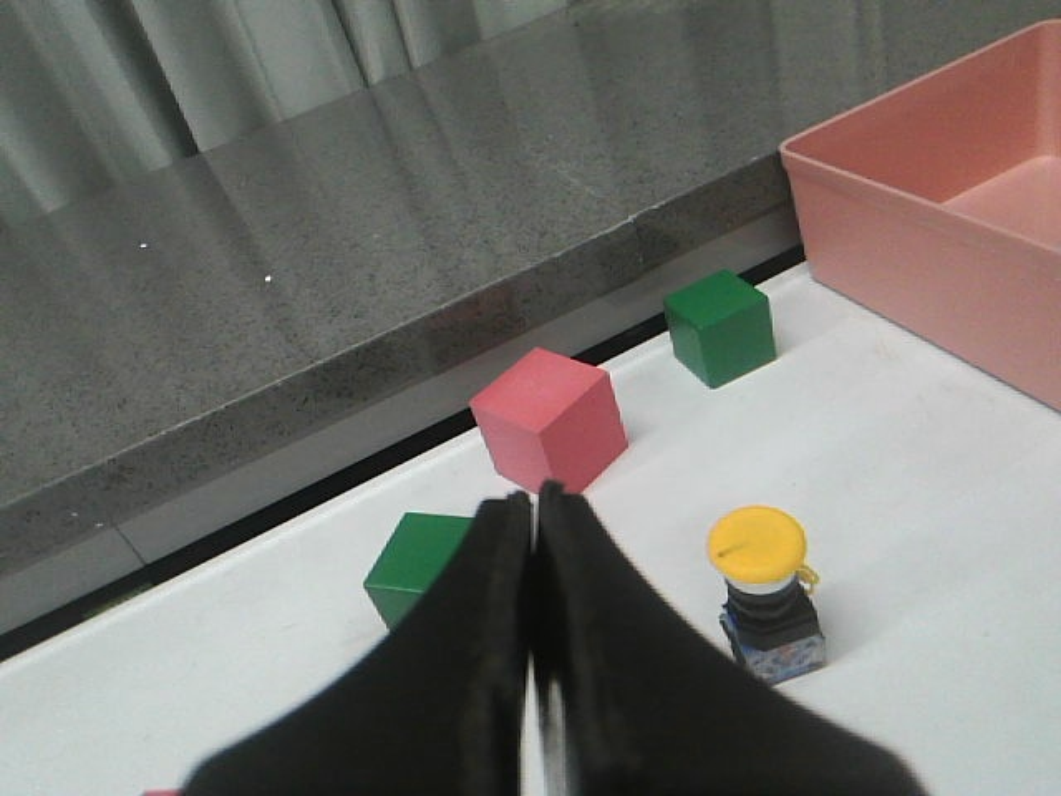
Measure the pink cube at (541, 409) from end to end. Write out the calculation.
True size ≈ 8.0 cm
Opposite edges: (509, 370), (595, 475)
Apparent size = √((595 - 509)² + (475 - 370)²) = 136 px
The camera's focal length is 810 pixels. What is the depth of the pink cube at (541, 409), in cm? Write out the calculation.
Distance from the camera = focal length × true size / apparent size = 810 × 8.0 / 136 = 47.6 cm
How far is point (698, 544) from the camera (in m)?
0.42
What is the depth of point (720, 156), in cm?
55.9
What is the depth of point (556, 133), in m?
0.70
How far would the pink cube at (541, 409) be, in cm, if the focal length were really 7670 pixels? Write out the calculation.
Distance from the camera = focal length × true size / apparent size = 7670 × 8.0 / 136 = 451.2 cm
